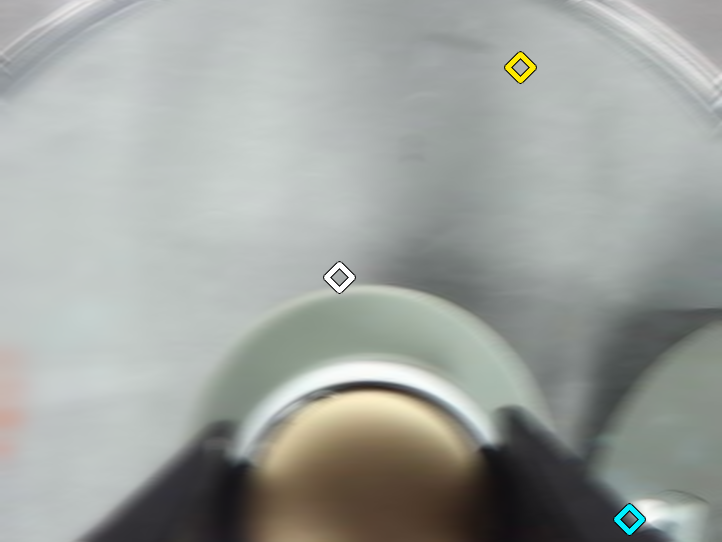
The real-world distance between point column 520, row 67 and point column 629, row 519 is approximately 0.366 m.
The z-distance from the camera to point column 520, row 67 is 0.416 m.
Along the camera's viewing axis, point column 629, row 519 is 0.090 m out.
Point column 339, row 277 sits 0.399 m from the camera.
